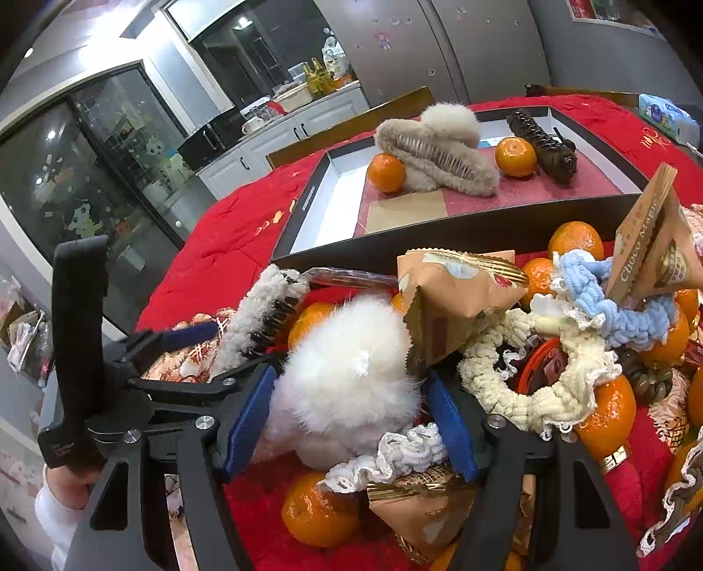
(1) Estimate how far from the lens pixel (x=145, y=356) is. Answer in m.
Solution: Its depth is about 0.149m.
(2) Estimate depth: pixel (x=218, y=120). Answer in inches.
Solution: 54.9in, roughly.
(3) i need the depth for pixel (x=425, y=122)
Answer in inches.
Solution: About 7.6in from the camera.
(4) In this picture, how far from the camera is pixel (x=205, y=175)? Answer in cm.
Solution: I'd say 166.2cm.
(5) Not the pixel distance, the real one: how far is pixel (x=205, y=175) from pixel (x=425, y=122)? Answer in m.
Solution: Roughly 2.016m in a straight line.
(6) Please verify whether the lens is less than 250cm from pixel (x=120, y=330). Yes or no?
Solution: yes
